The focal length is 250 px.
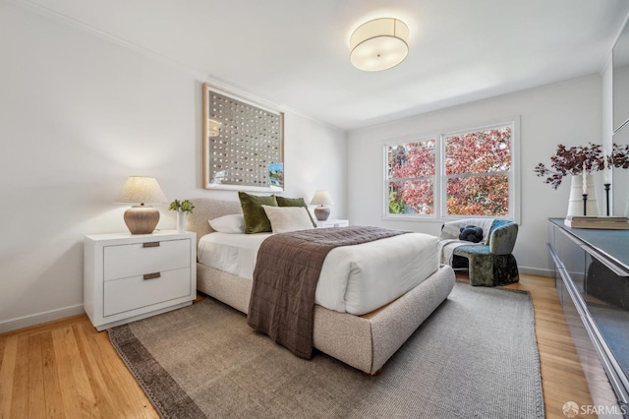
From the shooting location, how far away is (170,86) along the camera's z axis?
2707 mm

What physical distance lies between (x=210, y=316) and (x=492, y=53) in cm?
364

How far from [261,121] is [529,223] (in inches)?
153

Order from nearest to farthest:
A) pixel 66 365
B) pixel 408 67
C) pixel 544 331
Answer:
pixel 66 365 → pixel 544 331 → pixel 408 67

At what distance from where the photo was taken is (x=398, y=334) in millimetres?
1483

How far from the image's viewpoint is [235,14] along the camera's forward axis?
6.65 feet

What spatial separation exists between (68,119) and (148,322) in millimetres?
1791

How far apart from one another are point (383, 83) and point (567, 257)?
2.51 meters

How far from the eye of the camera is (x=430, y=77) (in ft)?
9.84

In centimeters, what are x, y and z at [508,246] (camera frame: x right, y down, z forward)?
(220, 42, 288)

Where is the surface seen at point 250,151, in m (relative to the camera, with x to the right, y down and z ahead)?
(-0.87, -0.78, 3.43)

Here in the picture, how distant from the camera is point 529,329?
6.16 feet

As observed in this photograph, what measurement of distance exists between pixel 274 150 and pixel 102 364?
2952 millimetres

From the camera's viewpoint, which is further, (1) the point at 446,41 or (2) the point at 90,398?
(1) the point at 446,41

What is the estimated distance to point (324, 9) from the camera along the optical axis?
1.96 meters

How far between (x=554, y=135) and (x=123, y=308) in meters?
4.99

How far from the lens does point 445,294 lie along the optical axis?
89.9 inches

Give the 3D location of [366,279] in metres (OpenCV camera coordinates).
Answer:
(0.29, 0.39, 1.41)

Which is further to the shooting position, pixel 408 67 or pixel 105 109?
pixel 408 67

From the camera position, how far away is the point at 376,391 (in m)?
1.25

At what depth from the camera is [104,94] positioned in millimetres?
2277

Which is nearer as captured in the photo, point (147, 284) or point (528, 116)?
point (147, 284)

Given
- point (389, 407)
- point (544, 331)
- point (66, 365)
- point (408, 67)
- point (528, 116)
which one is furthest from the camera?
point (528, 116)
